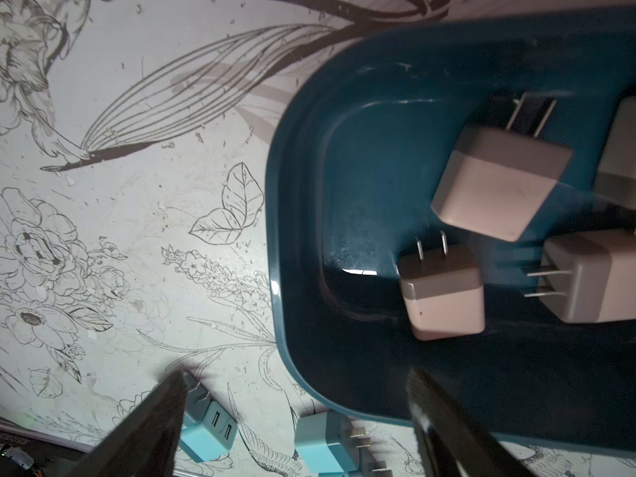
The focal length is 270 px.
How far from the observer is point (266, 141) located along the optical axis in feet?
0.53

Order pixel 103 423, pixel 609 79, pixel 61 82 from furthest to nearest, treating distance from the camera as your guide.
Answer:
pixel 103 423 → pixel 61 82 → pixel 609 79

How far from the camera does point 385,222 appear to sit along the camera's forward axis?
0.567 ft

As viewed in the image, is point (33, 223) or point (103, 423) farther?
point (103, 423)

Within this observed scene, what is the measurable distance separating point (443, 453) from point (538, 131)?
145 mm

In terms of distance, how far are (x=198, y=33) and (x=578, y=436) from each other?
27.5 centimetres

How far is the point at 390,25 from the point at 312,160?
0.07 meters

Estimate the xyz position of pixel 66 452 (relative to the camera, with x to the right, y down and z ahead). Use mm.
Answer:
(-321, 254, 320)

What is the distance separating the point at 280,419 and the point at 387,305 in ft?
0.52

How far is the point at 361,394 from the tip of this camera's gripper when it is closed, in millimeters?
74

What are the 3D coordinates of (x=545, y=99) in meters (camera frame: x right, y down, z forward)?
(0.113, -0.065, 0.142)

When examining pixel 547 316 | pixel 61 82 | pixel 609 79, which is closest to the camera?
pixel 609 79

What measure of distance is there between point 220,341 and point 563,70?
0.887ft

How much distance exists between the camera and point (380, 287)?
19.1cm

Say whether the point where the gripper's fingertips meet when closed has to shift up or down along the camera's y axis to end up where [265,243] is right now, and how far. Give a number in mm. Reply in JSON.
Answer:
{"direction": "up", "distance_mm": 46}

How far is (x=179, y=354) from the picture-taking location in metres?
0.24

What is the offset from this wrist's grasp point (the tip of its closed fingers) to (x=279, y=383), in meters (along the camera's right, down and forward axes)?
(-0.028, 0.072, 0.143)

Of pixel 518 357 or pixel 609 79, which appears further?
pixel 518 357

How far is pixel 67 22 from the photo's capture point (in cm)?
14.4

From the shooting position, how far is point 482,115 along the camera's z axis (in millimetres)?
147

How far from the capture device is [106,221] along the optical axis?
0.630 ft

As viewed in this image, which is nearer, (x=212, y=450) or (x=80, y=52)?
(x=80, y=52)

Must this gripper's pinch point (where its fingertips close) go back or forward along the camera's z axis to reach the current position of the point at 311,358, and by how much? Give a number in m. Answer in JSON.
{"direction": "forward", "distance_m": 0.056}

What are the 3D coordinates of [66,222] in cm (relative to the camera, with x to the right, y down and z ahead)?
(-19.9, -1.2, 19.6)

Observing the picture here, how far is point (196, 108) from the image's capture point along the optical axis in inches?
6.12

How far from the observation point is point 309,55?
5.58 inches

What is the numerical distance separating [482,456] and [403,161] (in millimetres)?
129
